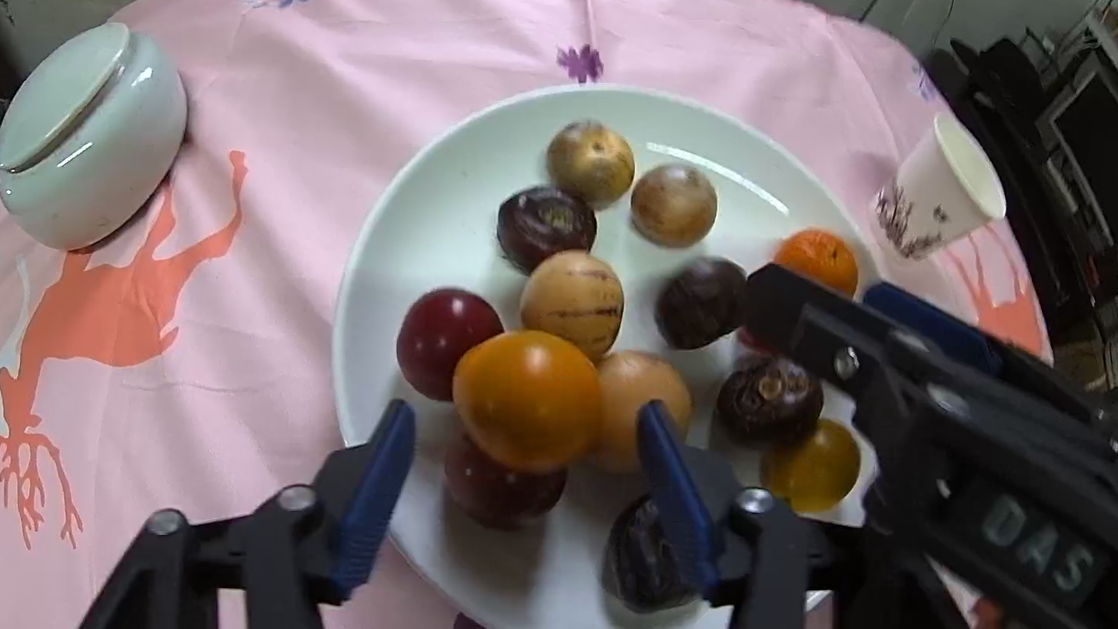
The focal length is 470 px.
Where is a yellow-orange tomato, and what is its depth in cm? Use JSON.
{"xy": [525, 389], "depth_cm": 12.1}
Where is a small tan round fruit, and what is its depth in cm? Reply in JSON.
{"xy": [572, 296], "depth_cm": 15.8}
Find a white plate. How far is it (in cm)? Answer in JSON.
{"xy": [530, 584], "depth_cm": 14.2}
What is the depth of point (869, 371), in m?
0.071
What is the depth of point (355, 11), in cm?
27.0
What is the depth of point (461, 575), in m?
0.132
